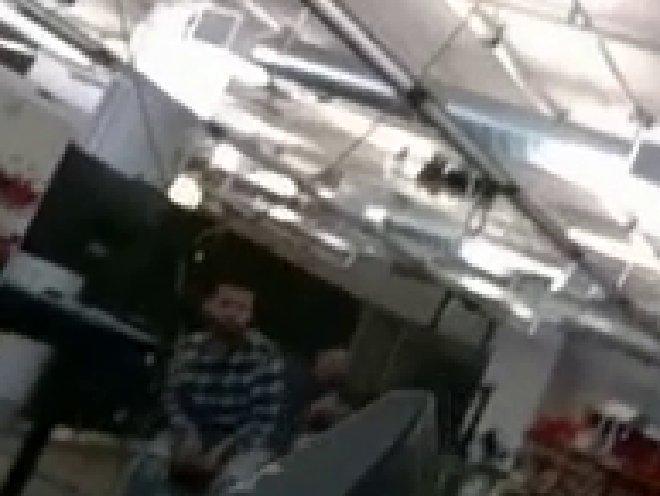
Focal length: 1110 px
**Question:** Estimate, in the real 3D scene, the distance from pixel (644,159) to pixel (477,343).
A) 0.69 m B) 1.24 m
**Answer:** B

**Question:** Compare the depth of pixel (644,159) and pixel (654,70). Which is farther?
A) pixel (644,159) B) pixel (654,70)
**Answer:** A

**Question:** When you look at this photo, can you tell me which of the two, pixel (477,343) or pixel (500,22), is positioned farther away from the camera that took it?
A) pixel (500,22) B) pixel (477,343)
**Answer:** B

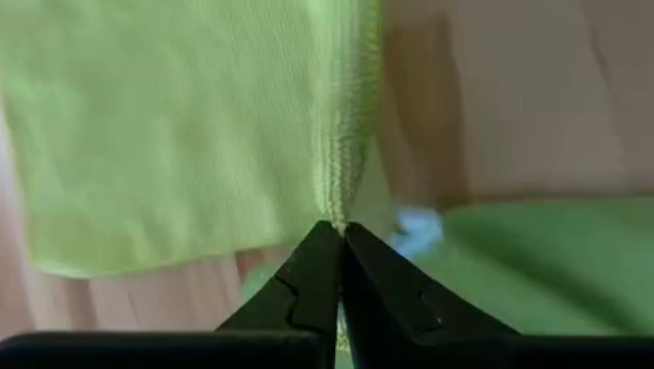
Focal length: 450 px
**Question:** Estimate, in the real 3D scene, the distance from pixel (451,172) to pixel (329,304).
A) 0.14 m B) 0.09 m
**Answer:** A

**Question:** Compare the depth of pixel (283,51) and pixel (24,80). Which is farther?
A) pixel (24,80) B) pixel (283,51)
**Answer:** A

**Question:** When you look at this photo, can you tell me which of the two, pixel (297,198) or pixel (334,300), is positioned farther away from the camera that took it?
A) pixel (334,300) B) pixel (297,198)
**Answer:** B

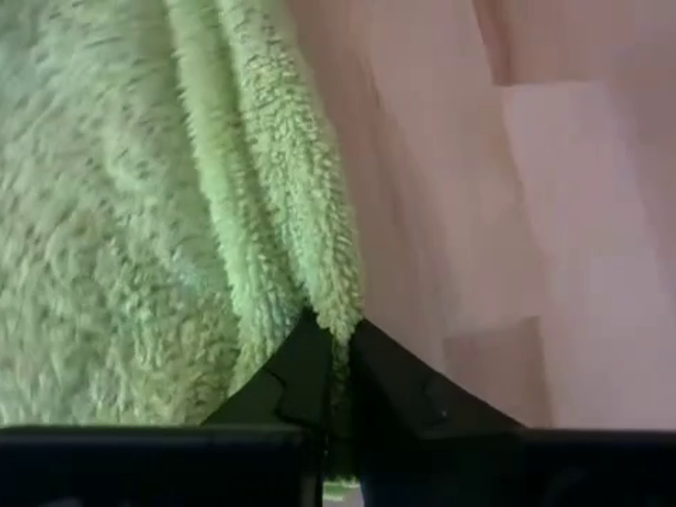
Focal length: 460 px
**Question:** Estimate, in the real 3D scene, the distance from pixel (486,175) to pixel (3,216).
A) 0.11 m B) 0.19 m
**Answer:** A

**Question:** Compare the depth of pixel (562,271) and pixel (314,304). Which is farther?
A) pixel (562,271) B) pixel (314,304)
**Answer:** A

**Question:** When you look at this photo, can you tell me which of the two, pixel (486,175) or pixel (233,251), is positioned farther away from the camera that took it?
A) pixel (233,251) B) pixel (486,175)
**Answer:** B

